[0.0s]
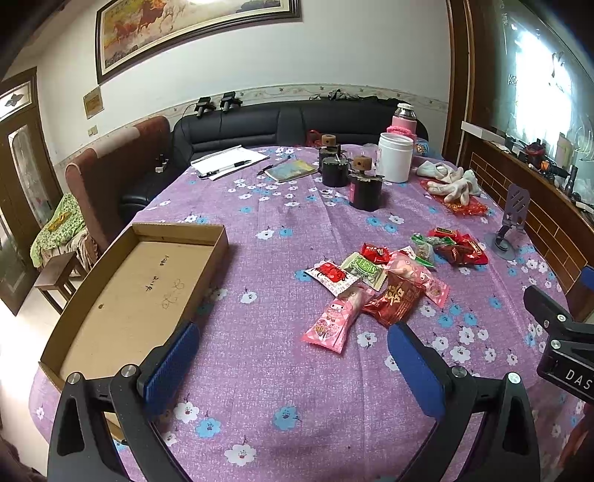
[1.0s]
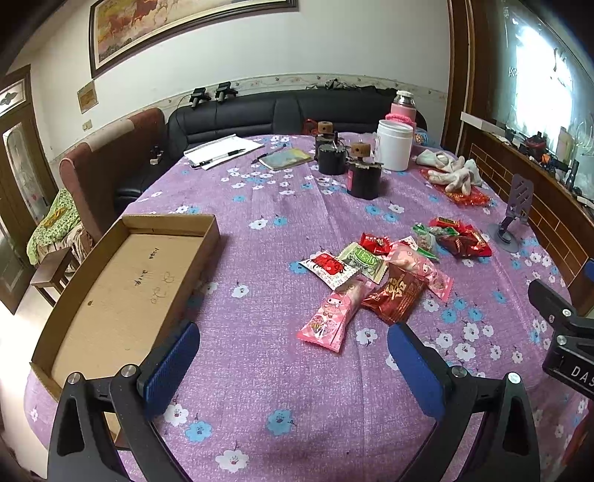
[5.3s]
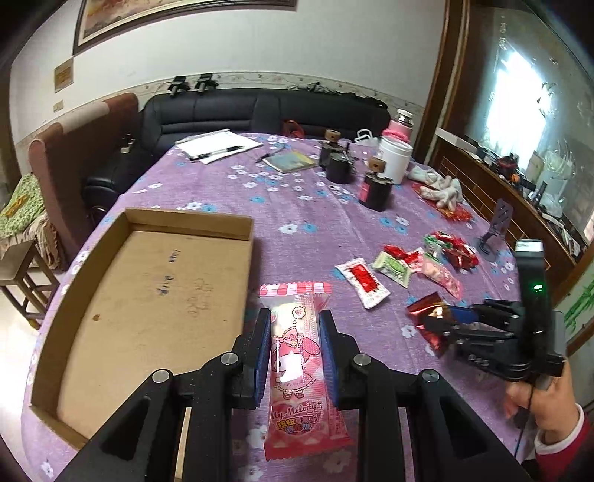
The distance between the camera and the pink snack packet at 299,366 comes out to 9.6 cm.
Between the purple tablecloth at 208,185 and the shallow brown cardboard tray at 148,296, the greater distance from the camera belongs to the purple tablecloth.
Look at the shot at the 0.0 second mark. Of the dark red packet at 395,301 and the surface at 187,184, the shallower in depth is the dark red packet at 395,301.
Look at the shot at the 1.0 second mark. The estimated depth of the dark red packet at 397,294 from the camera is 21.1 cm.
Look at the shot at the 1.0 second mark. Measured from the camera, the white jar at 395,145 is 41.4 cm away.
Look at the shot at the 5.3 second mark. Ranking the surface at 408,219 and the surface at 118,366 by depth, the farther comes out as the surface at 408,219.
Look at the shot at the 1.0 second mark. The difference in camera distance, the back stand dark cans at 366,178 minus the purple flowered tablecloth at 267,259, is 6.2 cm.
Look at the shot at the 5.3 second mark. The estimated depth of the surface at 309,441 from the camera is 7.0 cm.
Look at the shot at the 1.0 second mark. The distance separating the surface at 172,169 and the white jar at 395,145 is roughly 56.7 cm.
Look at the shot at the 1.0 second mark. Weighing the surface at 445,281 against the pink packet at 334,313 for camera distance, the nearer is the pink packet at 334,313.
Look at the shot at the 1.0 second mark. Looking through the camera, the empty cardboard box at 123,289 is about 24.4 cm away.
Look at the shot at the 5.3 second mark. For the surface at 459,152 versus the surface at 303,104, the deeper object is the surface at 303,104.
